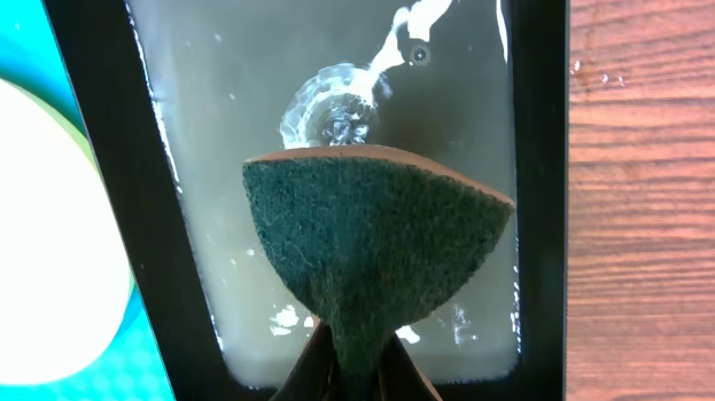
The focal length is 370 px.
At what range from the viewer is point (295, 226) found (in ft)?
0.257

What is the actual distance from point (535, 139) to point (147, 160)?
17.8cm

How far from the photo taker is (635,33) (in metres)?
0.158

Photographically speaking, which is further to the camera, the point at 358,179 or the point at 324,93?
the point at 324,93

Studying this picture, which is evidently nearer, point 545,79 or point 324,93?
point 545,79

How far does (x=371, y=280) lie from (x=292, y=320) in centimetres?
15.4

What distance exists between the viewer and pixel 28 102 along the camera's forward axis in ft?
0.594

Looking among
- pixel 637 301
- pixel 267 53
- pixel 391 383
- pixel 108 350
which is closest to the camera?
pixel 391 383

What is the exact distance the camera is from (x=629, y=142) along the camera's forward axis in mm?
171

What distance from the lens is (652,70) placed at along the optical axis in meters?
0.162

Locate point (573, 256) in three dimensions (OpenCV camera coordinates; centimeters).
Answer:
(11.0, 2.8, 18.9)

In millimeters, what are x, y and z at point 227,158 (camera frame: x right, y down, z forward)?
(-66, -21, 188)

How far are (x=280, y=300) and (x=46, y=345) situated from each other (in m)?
0.161

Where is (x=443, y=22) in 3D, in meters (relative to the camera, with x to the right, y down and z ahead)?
(0.038, -0.078, 0.163)

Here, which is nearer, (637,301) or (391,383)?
(391,383)

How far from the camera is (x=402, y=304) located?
76mm

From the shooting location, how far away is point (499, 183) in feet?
0.590

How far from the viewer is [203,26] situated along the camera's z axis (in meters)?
0.171

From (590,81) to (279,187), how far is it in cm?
15.6

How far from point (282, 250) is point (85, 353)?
23.3 centimetres

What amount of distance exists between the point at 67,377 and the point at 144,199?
0.532 feet

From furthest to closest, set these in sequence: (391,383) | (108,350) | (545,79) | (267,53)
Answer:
(108,350), (267,53), (545,79), (391,383)

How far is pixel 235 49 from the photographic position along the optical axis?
173 millimetres
